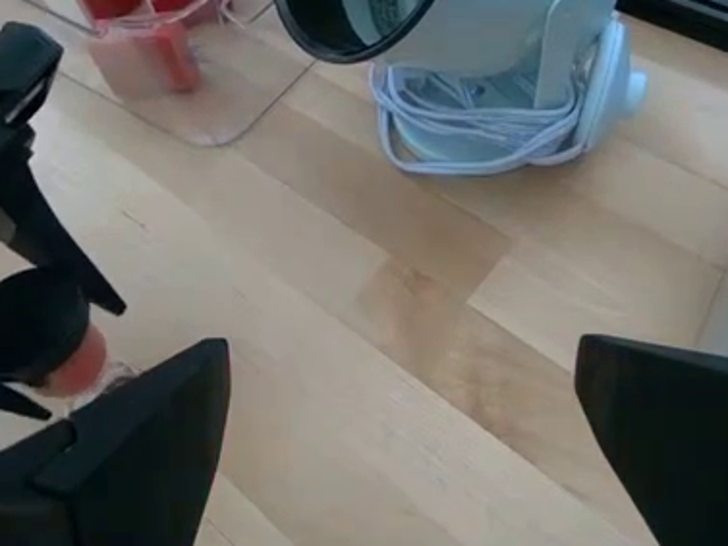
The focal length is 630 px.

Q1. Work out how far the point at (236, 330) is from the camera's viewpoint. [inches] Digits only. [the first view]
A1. 13.0

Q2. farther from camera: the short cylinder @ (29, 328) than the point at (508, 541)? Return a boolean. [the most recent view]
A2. false

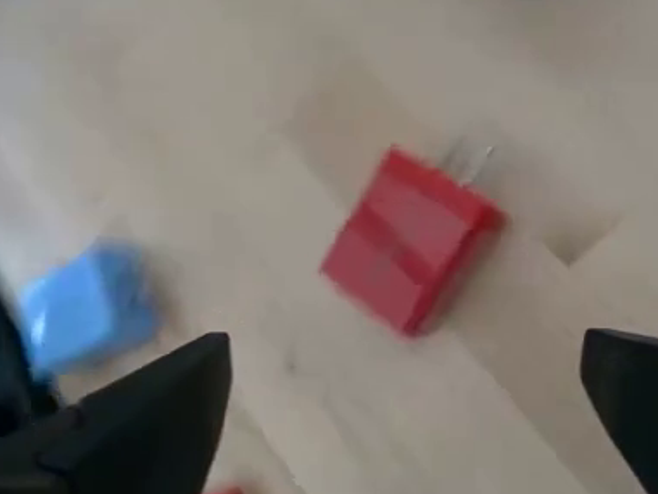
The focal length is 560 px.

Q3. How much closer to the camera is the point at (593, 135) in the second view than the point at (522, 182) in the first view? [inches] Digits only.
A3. 6.4

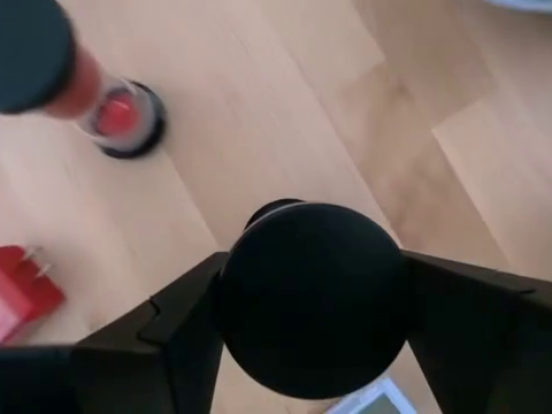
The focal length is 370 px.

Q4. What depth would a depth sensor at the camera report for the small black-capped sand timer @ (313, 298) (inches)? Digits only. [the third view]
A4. 3.4

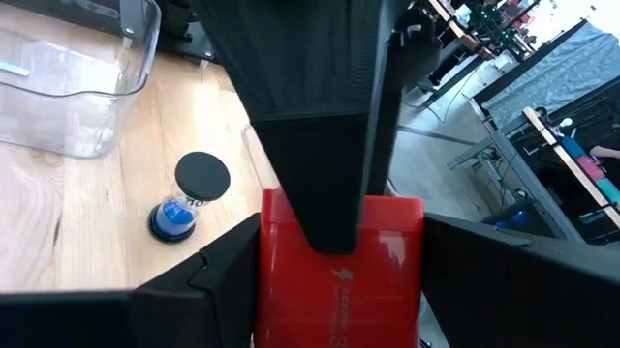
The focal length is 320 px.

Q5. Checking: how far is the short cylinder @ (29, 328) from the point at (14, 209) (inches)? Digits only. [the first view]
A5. 1.7

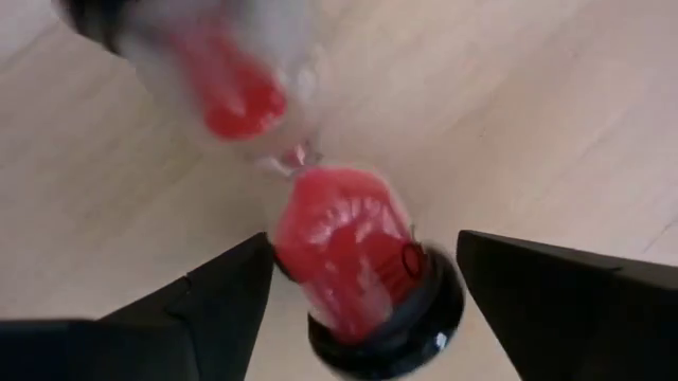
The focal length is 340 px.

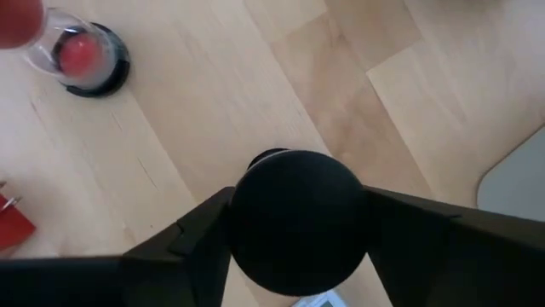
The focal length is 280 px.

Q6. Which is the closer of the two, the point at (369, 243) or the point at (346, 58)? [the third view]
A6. point at (369, 243)

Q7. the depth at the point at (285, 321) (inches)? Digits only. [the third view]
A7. 3.3

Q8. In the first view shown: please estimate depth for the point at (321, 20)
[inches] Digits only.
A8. 11.2

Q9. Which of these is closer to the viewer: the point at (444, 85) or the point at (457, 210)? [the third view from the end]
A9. point at (457, 210)

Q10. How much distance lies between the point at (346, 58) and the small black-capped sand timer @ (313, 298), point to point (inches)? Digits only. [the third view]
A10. 6.9

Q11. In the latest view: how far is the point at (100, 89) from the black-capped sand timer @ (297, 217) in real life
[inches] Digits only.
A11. 6.2

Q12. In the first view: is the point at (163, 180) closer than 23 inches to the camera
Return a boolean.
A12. true

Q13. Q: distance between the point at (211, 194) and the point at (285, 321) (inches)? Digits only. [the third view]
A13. 5.8

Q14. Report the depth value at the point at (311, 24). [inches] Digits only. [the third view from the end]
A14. 2.6

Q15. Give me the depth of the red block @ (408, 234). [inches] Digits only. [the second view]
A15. 7.7

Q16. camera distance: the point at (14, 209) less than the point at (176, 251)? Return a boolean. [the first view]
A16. true

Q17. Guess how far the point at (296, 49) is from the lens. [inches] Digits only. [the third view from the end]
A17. 2.7

